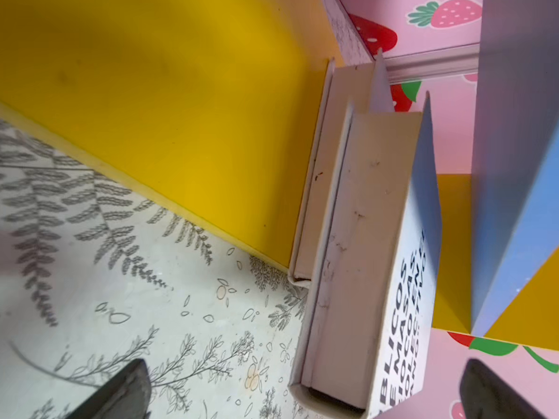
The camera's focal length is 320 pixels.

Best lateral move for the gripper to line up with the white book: right.
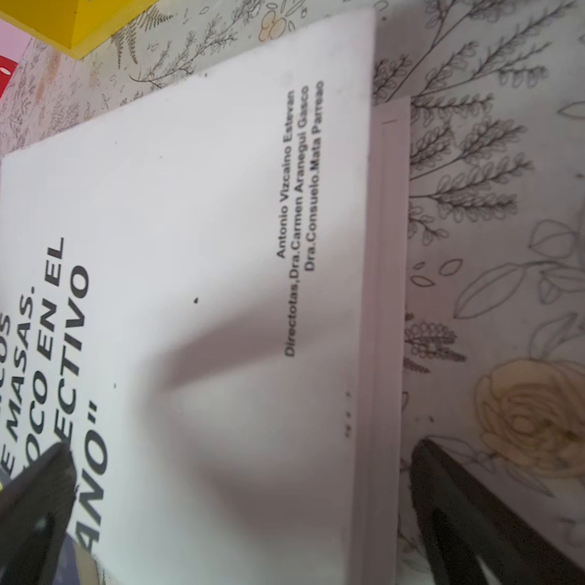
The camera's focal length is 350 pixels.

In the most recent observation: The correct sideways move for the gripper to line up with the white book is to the left.
